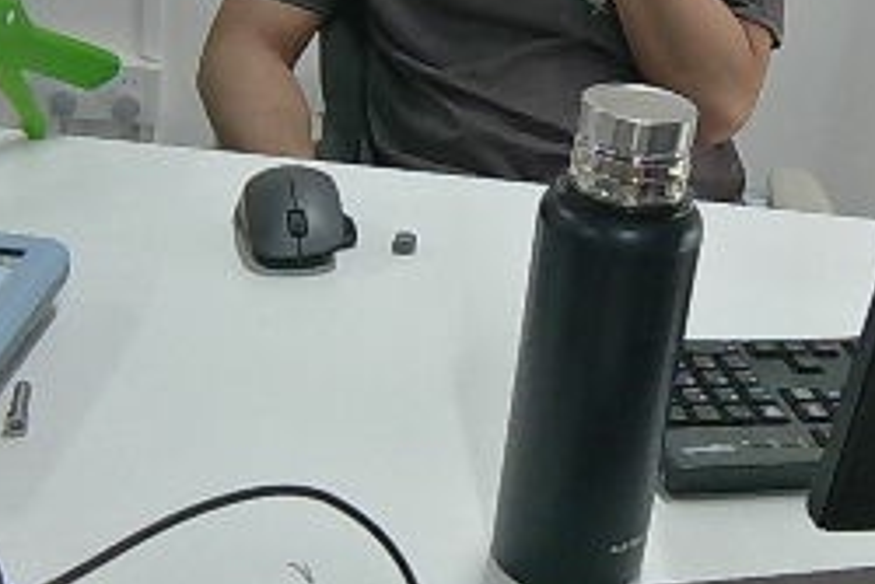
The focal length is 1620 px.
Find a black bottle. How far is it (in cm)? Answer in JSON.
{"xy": [621, 229], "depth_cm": 65.7}
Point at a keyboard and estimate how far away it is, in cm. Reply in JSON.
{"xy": [754, 400], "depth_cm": 88.2}
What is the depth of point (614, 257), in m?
0.659
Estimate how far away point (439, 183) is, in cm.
113.4
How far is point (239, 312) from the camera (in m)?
0.919
